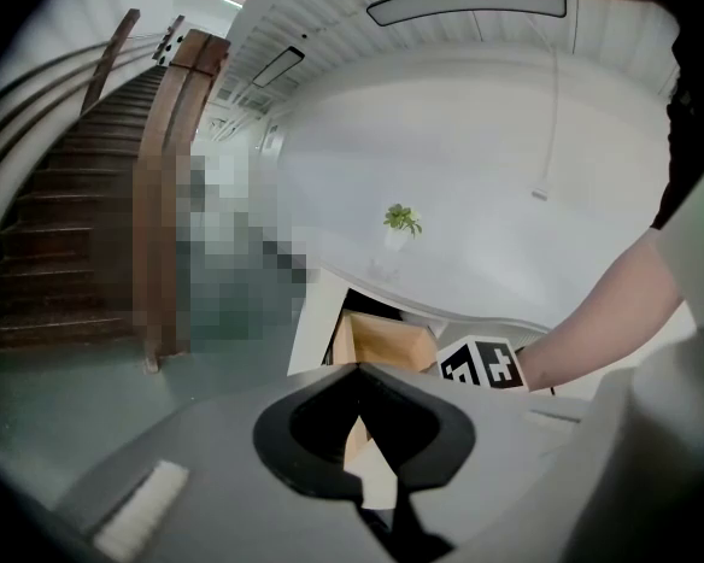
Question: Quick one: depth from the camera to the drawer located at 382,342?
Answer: Approximately 444 millimeters.

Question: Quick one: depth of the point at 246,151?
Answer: Approximately 3181 millimeters.

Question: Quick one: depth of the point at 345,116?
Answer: Approximately 1489 millimeters.

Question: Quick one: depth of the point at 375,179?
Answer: Approximately 1337 millimeters.

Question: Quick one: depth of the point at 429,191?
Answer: Approximately 1073 millimeters.

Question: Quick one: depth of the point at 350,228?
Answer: Approximately 1540 millimeters.

